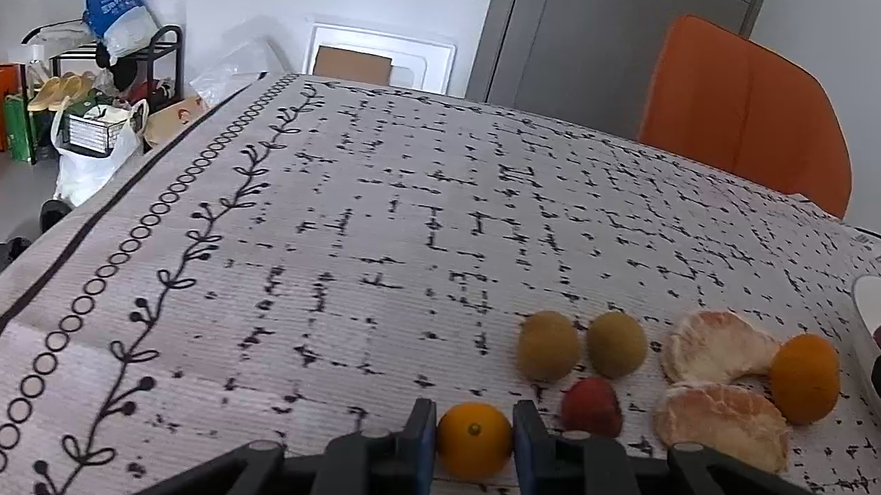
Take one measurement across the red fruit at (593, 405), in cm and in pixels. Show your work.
Real span ≈ 2.1 cm
Edges: (562, 400), (621, 410)
Span in pixels = sqrt((621 - 562)^2 + (410 - 400)^2) = 60 px
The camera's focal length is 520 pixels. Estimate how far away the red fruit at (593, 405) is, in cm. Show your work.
Distance = focal length * real span / span in pixels = 520 * 2.1 / 60 = 18.2 cm
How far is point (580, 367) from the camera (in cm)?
21.0
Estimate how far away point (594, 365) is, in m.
0.21
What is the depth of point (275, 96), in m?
0.36
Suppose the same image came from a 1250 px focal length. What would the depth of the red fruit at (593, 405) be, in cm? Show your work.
Distance = focal length * real span / span in pixels = 1250 * 2.1 / 60 = 43.8 cm
